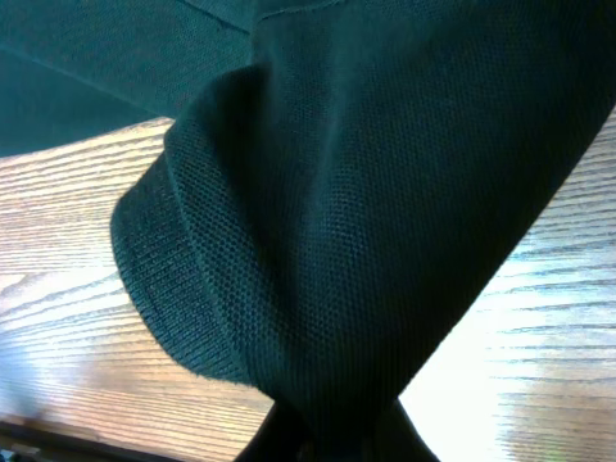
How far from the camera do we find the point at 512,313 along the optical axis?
0.572 feet

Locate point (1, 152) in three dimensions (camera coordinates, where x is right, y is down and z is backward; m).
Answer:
(-0.178, -0.046, -0.254)

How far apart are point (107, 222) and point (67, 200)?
2.9cm

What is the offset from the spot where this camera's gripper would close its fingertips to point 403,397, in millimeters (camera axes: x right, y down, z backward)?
(47, 58, -133)

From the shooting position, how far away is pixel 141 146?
210mm

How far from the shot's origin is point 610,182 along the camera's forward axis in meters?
0.134

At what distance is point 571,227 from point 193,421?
12.10 inches

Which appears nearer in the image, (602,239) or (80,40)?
(602,239)

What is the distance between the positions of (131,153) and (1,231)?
15.8cm

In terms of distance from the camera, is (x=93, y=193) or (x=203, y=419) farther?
(x=203, y=419)

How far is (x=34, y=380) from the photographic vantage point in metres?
0.421

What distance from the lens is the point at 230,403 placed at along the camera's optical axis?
0.301 metres

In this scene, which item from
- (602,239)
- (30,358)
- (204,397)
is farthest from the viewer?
(30,358)

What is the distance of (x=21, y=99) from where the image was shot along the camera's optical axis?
224mm

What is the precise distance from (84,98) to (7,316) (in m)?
0.260

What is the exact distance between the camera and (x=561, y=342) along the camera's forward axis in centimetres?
17.1

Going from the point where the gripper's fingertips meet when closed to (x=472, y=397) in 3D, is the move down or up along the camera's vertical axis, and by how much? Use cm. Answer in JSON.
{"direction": "down", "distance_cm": 5.1}

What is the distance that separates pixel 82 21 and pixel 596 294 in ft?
0.791

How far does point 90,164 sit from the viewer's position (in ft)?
0.761

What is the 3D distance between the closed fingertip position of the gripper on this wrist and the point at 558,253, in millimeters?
110

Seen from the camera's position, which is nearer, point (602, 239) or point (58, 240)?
point (602, 239)

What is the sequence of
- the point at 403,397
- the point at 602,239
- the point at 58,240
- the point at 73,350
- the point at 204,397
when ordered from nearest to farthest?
1. the point at 602,239
2. the point at 403,397
3. the point at 58,240
4. the point at 204,397
5. the point at 73,350

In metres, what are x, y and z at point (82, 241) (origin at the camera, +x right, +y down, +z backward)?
(-0.141, 0.007, -0.271)

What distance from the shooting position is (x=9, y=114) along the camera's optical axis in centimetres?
23.3

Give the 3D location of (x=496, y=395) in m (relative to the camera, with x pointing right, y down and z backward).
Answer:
(0.094, 0.082, -0.201)

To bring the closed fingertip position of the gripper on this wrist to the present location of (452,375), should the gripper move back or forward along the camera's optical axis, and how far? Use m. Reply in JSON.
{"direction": "forward", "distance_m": 0.110}

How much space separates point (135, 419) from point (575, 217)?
379mm
